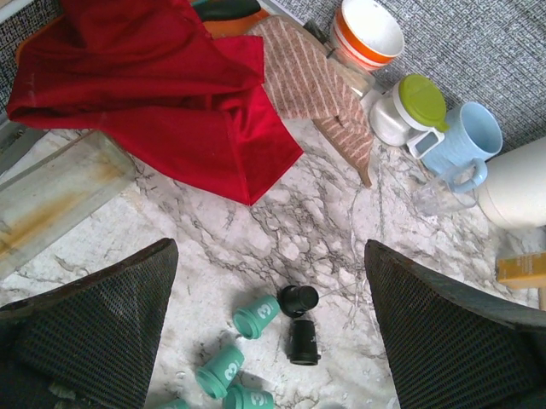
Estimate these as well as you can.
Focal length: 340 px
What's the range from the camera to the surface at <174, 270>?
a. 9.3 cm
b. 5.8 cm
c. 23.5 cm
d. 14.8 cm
d

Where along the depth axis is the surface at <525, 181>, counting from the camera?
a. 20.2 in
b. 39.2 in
a

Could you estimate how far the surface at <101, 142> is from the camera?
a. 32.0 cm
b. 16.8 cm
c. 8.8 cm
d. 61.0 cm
a

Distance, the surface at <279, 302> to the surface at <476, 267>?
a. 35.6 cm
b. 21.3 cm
a

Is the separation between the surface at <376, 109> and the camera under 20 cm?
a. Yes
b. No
b

